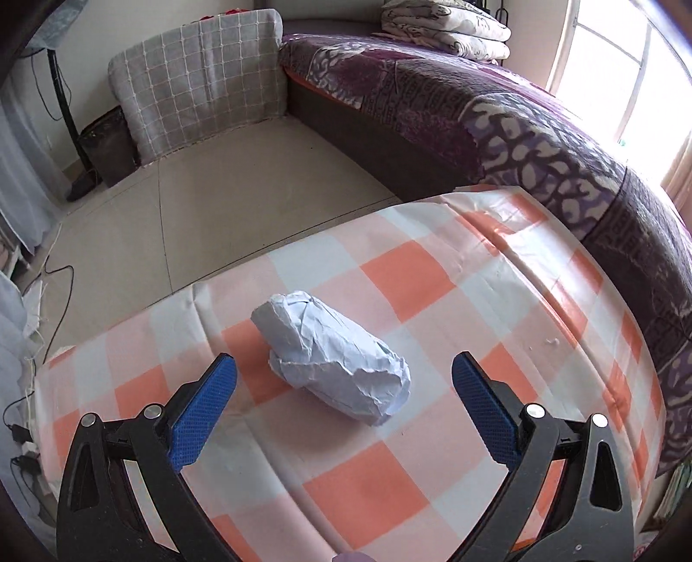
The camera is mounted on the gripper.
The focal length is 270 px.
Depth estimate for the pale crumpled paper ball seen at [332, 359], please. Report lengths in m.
0.119
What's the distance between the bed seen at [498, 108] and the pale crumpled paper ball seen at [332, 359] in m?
0.468
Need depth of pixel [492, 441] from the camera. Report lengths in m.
0.068
